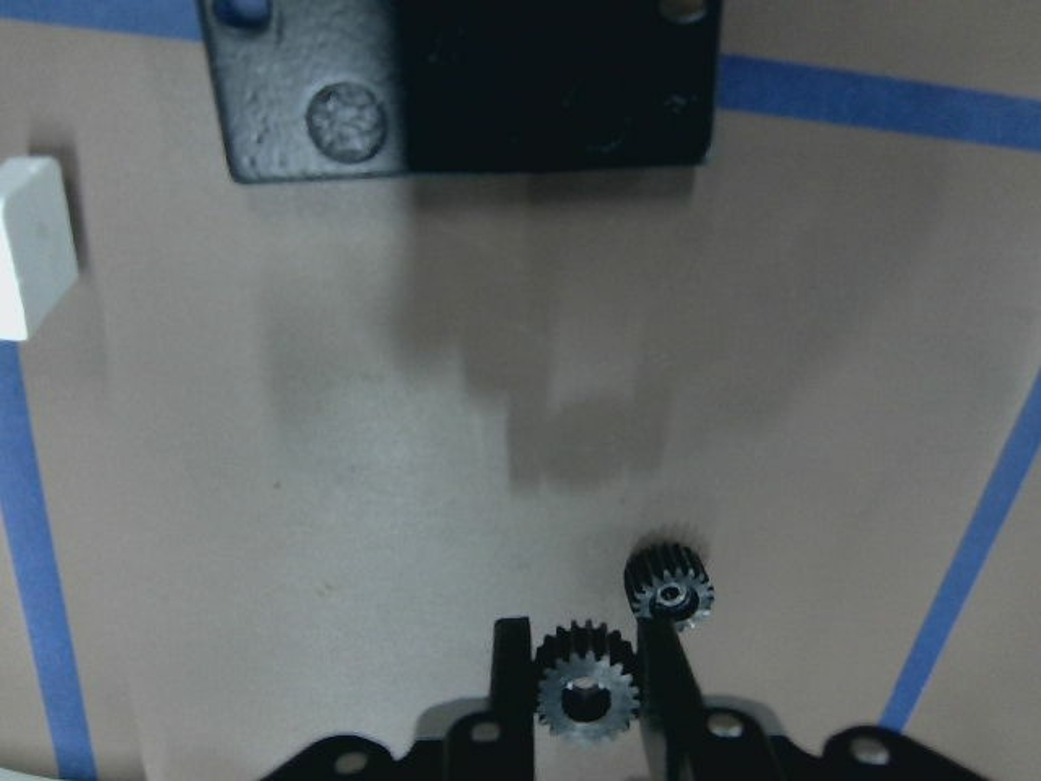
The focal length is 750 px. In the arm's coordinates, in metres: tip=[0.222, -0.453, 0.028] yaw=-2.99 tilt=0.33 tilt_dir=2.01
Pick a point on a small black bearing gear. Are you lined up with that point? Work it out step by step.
Small black bearing gear: at (584, 700)
Going straight down, the gripper lands at: (583, 664)
Error right in the picture: about -0.002 m
Error up in the picture: about 0.000 m
Picture right, in the arm's axes = (cos(yaw), sin(yaw)) = (cos(-2.99), sin(-2.99)) = (-0.989, -0.151)
Picture up, in the arm's axes = (-sin(yaw), cos(yaw)) = (0.151, -0.989)
Move = error right * picture right + error up * picture up = -0.002 * (-0.989, -0.151) + 0.000 * (0.151, -0.989) = (0.002, 0.000) m
Goal = tip + move = (0.222, -0.453) + (0.002, 0.000) = (0.224, -0.453) m
Length of the move = sqrt(0.002^2 + 0.000^2) = 0.002 m
Lined up (within 0.02 m)? 0.002 < 0.02, so yes
